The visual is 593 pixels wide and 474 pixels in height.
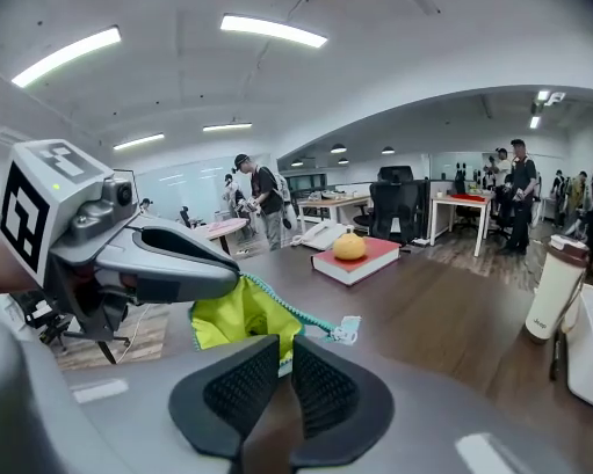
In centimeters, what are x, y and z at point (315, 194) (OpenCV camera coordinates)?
(34.0, -78.9, 317.1)

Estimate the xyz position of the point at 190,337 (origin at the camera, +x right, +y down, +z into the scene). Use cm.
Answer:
(-23.5, 22.2, 31.2)

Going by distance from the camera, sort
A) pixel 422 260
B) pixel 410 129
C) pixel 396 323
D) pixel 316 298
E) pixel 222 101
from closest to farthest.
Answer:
pixel 396 323
pixel 316 298
pixel 422 260
pixel 222 101
pixel 410 129

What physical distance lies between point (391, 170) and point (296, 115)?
11.848 ft

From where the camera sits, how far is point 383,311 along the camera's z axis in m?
0.339

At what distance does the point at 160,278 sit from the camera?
0.093 m

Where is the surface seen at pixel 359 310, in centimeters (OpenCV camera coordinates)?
(14.1, 16.0, 35.6)

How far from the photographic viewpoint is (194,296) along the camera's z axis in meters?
0.112

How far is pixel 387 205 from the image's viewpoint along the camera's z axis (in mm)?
1733

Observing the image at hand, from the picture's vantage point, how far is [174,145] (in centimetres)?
373.4

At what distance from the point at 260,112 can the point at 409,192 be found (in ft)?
15.003

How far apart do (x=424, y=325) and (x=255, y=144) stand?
568.2cm

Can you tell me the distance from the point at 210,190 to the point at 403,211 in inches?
180.81

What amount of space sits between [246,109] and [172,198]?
3041mm

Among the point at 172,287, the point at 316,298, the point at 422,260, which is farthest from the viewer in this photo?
the point at 422,260

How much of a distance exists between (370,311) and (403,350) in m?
0.117

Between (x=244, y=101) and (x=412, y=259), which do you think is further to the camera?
(x=244, y=101)

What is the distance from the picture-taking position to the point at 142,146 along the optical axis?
3287 millimetres

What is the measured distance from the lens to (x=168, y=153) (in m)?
3.710

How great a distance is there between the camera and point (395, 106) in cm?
217.3

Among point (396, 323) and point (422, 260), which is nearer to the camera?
point (396, 323)

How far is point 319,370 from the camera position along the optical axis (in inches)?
2.81

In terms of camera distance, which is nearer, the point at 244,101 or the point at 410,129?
the point at 244,101
